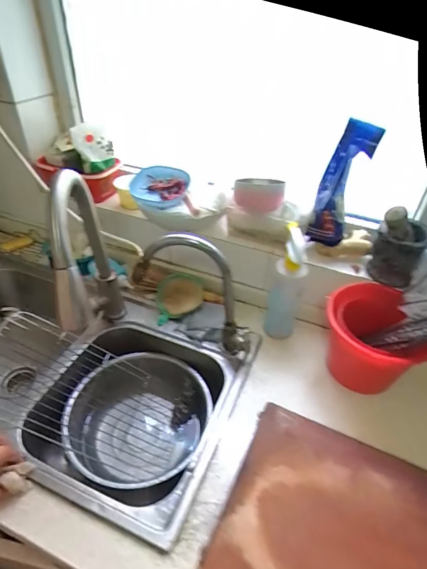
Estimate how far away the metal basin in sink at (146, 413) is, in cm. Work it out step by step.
Edges: (61, 419), (210, 419)
Physical span ≈ 31.0 cm
Span in pixels = 210 - 61 = 149 px
Focal length ≈ 360 px
Distance from the camera = focal length · physical span / span in pixels = 360 · 31.0 / 149 = 74.9 cm
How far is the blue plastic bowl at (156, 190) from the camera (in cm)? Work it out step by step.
Edges: (129, 187), (188, 187)
Physical span ≈ 14.1 cm
Span in pixels = 188 - 129 = 59 px
Distance from the camera = focal length · physical span / span in pixels = 360 · 14.1 / 59 = 86.0 cm
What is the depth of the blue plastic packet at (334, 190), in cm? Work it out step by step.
Edges: (366, 122), (318, 243)
Physical span ≈ 27.3 cm
Span in pixels = √((366 - 318)² + (243 - 122)²) = 130 px
Distance from the camera = focal length · physical span / span in pixels = 360 · 27.3 / 130 = 75.6 cm
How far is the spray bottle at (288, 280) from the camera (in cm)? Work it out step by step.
Edges: (300, 228), (272, 338)
Physical span ≈ 23.6 cm
Span in pixels = √((300 - 272)² + (338 - 228)²) = 114 px
Distance from the camera = focal length · physical span / span in pixels = 360 · 23.6 / 114 = 74.5 cm
